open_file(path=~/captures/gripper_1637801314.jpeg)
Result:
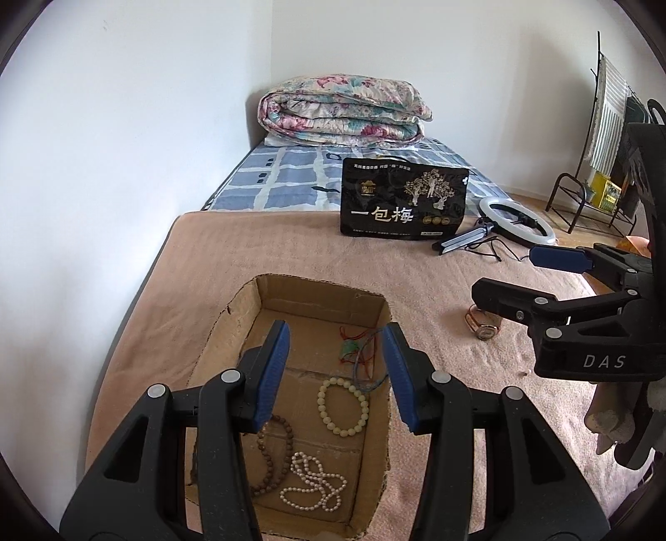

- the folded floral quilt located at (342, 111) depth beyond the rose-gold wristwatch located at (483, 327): 25 in.
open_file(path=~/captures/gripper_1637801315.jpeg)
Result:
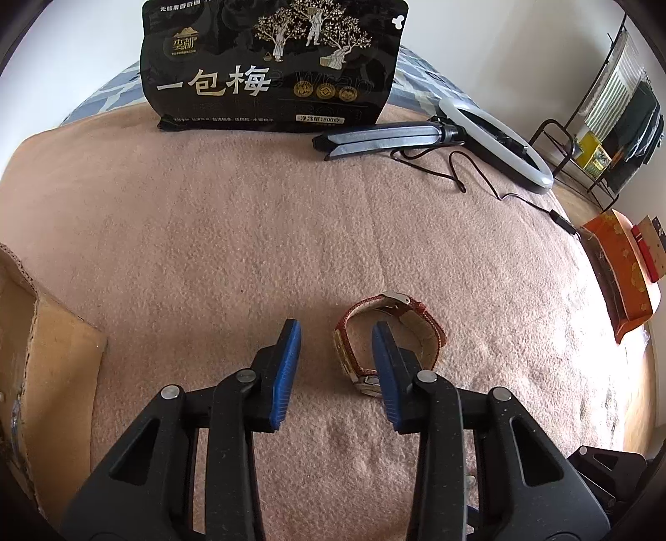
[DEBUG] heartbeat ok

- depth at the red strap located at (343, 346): 5 in.
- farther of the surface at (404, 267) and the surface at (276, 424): The surface at (404, 267).
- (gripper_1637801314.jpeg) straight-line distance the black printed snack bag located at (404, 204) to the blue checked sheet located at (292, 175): 17 in.
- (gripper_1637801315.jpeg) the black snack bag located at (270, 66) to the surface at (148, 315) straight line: 8 in.
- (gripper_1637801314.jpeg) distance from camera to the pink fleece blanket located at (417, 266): 17 in.
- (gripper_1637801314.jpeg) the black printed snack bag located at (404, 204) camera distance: 17 in.
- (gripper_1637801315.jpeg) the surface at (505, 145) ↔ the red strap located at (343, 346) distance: 19 in.
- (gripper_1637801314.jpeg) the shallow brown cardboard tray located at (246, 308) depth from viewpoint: 12 in.
